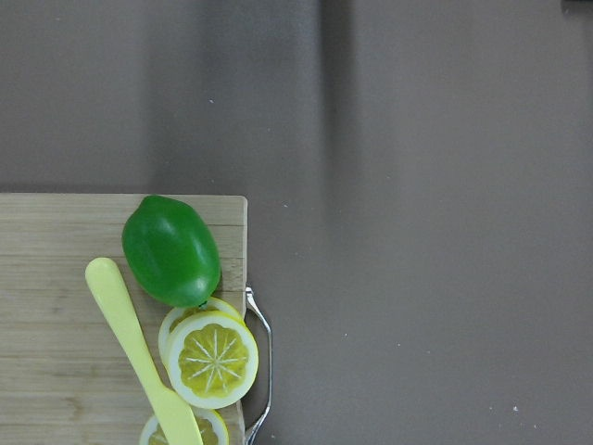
Tell me how far it is between pixel (x=238, y=243) and the yellow knife at (x=140, y=362).
Answer: 9.9 cm.
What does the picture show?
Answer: It shows a green lime-like fruit, lemon-like slices and a pale yellow knife-like utensil on a wooden board over a grey surface.
Are the camera and the yellow knife at (x=140, y=362) more than 40 cm apart?
Answer: No.
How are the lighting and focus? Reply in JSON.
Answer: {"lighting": "dim and soft, with faint shadow bands on the surface", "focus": "reasonably sharp"}
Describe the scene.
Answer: A wooden board with a metal handle sits at the lower left on a plain grey surface. On it are a green lime-like fruit, some yellow lemon-like slices and a pale yellow utensil that looks like a spreading knife. The rest of the grey surface is mostly empty, with a small dark object just visible in the top right corner.
